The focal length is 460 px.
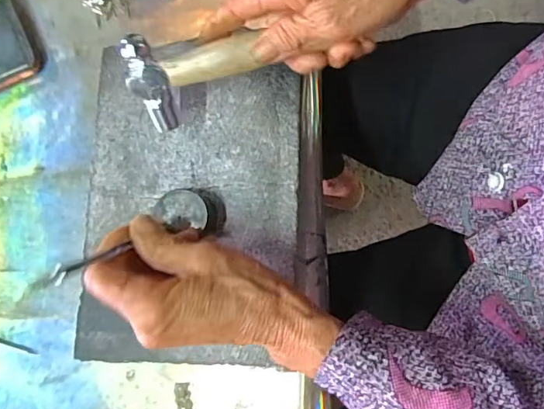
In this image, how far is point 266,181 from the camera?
0.337 metres

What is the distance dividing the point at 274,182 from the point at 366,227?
616 mm

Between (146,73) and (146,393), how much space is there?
252 mm

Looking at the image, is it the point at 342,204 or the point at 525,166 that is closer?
the point at 525,166

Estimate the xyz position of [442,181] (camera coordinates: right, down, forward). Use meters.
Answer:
(0.148, -0.020, 0.375)

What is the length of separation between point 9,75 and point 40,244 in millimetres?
162

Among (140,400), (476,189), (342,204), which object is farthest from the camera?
(342,204)

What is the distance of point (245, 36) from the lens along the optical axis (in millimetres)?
299

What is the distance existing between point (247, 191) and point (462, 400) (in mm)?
196

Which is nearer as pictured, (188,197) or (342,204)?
(188,197)

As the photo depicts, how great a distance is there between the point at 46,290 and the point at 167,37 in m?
0.242

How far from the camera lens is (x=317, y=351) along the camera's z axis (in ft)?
0.841

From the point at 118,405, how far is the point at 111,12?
344 mm

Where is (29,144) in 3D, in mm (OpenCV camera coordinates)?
(-208, -54, 450)

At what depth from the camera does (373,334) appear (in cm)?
26.7

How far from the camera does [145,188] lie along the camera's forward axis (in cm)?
35.5

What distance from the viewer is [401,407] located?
0.243m

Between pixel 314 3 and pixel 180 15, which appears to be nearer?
pixel 314 3

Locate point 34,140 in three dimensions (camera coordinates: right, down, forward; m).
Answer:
(-0.204, -0.058, 0.449)

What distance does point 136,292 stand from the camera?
10.09 inches

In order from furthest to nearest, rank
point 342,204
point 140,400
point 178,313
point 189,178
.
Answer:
1. point 342,204
2. point 140,400
3. point 189,178
4. point 178,313

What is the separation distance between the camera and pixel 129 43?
0.306 m

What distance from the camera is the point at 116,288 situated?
0.259m
